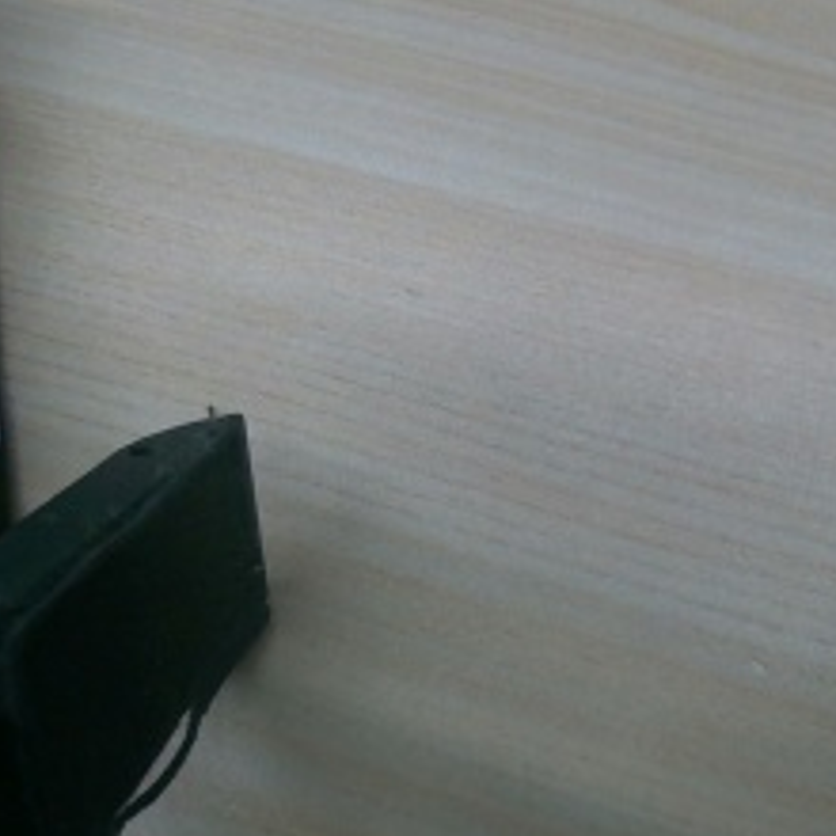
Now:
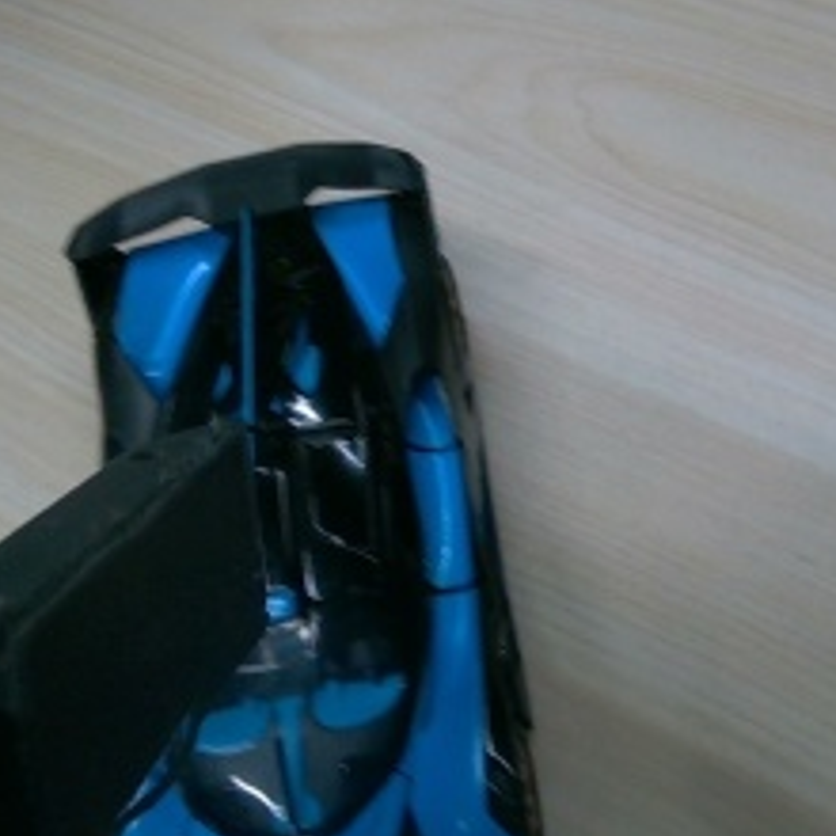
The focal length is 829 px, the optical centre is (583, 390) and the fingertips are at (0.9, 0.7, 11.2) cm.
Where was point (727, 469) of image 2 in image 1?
[313, 204]
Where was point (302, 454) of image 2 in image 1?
out of view
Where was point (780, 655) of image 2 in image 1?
[373, 404]
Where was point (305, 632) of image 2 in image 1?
out of view
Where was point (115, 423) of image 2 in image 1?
out of view
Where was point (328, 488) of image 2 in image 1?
out of view
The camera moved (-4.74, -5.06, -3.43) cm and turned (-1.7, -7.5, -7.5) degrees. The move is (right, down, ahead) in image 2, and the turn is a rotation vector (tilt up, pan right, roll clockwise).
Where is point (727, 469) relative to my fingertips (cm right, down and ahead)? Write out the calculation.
Same point in image 1: (313, 204)
Lens distortion: small
Without the rotation = (313, 204) rotated by (1.7, 7.5, 7.5) degrees = (454, 158)
Disparity in y = 158 - 469 = -311 px
Pixels from centre = 158 - 390 = -232 px
Depth = (focal length * move down - pixels from centre * move ahead) / disparity = (829 * (-5.06) - (-232) * (-3.43)) / (-311) = (-4194.74 - 795.76) / (-311) = -4990.5 / (-311) = 16.0 cm
Right of the camera = (x - centre x) * depth / focal length = (727 - 583) * 16.0 / 829 = 2.8 cm
Down from the camera = (y - centre y) * depth / focal length = (469 - 390) * 16.0 / 829 = 1.5 cm
Offset = (right, down, depth) - fingertips = (2.8, 1.5, 16.0) - (0.9, 0.7, 11.2) = (1.9, 0.8, 4.8) cm
Between the fingers? no
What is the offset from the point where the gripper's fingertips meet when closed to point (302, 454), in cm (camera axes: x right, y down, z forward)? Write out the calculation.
Same point in image 1: out of view, so can't triangulate
Depth by eye: about 13.6 cm
Right of the camera = (x - centre x) * depth / focal length = (302 - 583) * 13.6 / 829 = -4.6 cm
Down from the camera = (y - centre y) * depth / focal length = (454 - 390) * 13.6 / 829 = 1.0 cm
Offset = (right, down, depth) - fingertips = (-4.6, 1.0, 13.6) - (0.9, 0.7, 11.2) = (-5.5, 0.3, 2.4) cm
Between the fingers? no
